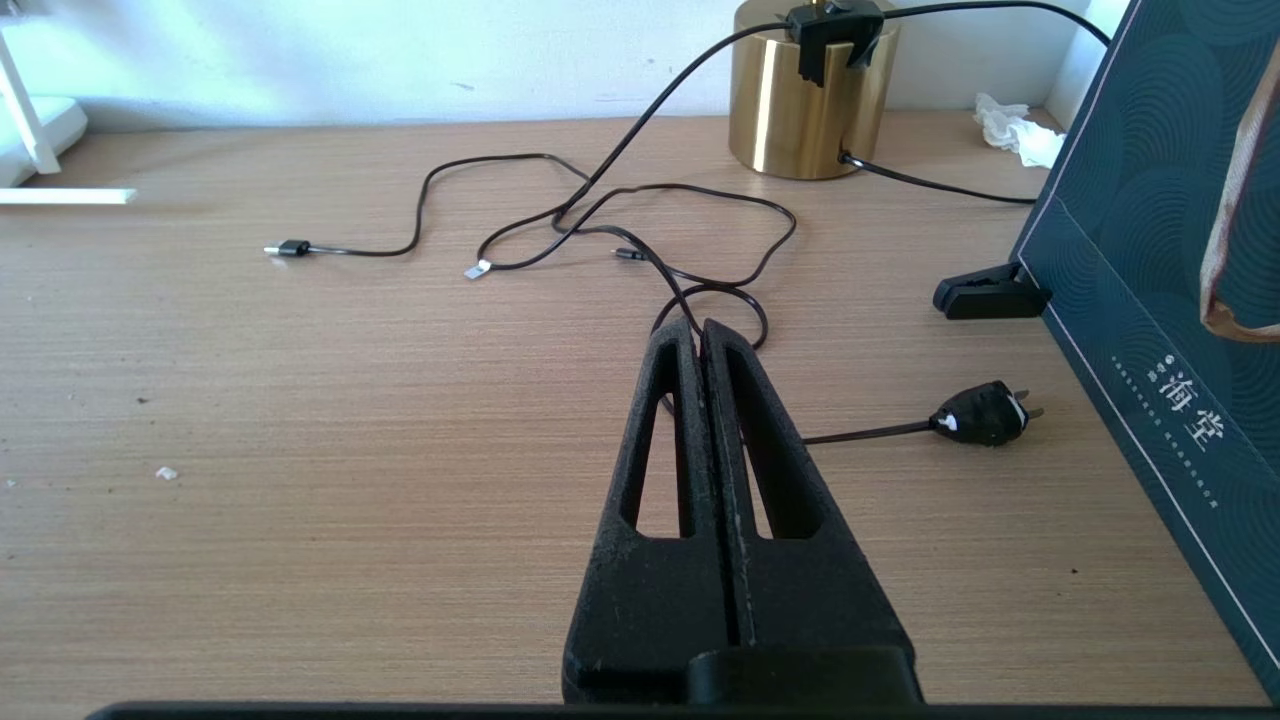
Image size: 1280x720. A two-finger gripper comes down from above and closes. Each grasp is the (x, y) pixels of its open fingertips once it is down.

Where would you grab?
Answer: [[939, 389], [1018, 460]]

